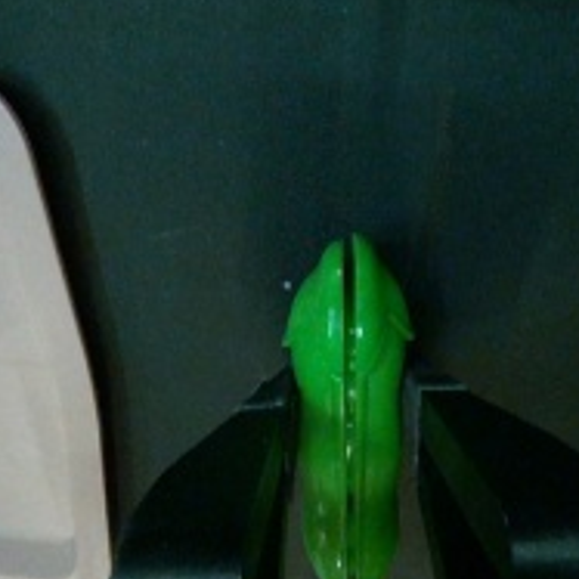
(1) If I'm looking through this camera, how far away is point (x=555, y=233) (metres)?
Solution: 0.128m
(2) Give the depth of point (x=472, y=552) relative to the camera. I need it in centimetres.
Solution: 10.4cm
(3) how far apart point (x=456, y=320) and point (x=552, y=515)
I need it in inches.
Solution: 2.9in
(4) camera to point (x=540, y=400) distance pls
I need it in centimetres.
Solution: 14.3cm
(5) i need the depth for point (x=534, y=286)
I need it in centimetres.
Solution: 13.3cm
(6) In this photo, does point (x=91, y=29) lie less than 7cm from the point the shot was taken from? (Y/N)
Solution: N
